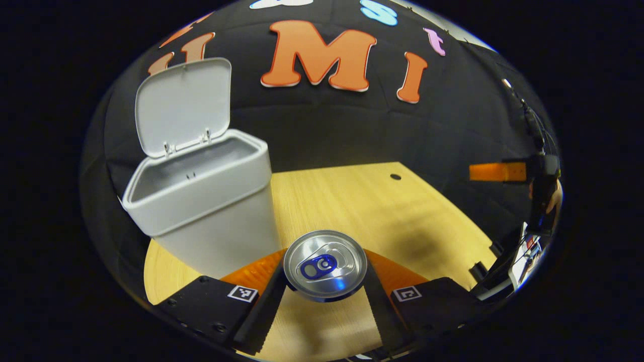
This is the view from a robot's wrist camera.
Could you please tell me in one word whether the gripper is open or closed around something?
Closed
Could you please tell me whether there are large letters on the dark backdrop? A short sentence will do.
Yes, there are large letters on the dark backdrop.
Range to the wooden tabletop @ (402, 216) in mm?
496 mm.
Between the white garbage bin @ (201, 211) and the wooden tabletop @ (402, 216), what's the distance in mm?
553 mm.
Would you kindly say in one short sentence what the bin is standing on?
The bin is standing on a light wooden table.
